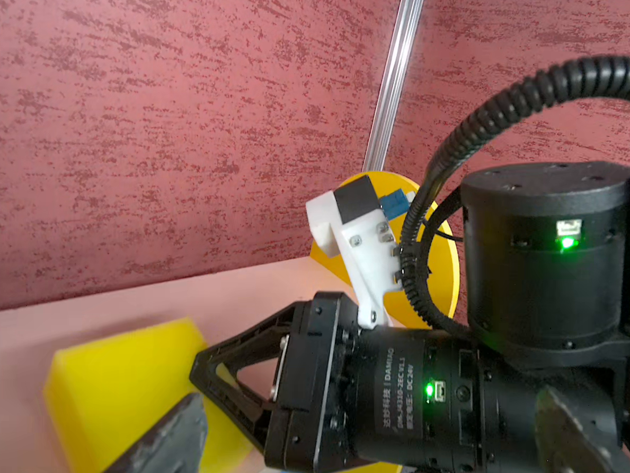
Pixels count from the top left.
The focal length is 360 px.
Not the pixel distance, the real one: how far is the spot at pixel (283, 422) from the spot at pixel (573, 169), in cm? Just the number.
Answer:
14.7
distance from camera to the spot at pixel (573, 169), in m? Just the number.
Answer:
0.123
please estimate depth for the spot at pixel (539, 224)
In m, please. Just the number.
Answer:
0.105
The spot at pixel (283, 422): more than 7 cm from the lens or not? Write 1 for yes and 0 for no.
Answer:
1
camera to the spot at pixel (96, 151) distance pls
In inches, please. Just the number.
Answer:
17.9
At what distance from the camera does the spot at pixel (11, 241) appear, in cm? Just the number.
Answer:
44.3
